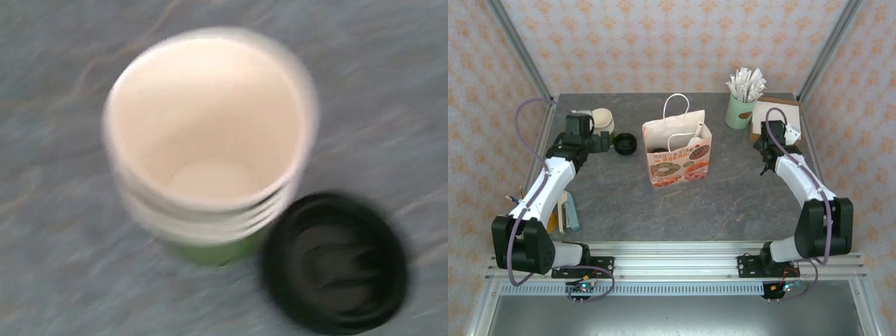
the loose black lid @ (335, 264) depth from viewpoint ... 308 millimeters
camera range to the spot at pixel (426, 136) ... 383 millimeters
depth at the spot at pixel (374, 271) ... 307 millimeters
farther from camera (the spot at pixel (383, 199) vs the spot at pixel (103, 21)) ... the spot at pixel (103, 21)
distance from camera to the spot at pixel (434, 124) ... 388 millimeters
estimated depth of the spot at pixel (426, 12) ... 441 millimeters
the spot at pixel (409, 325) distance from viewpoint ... 317 millimeters
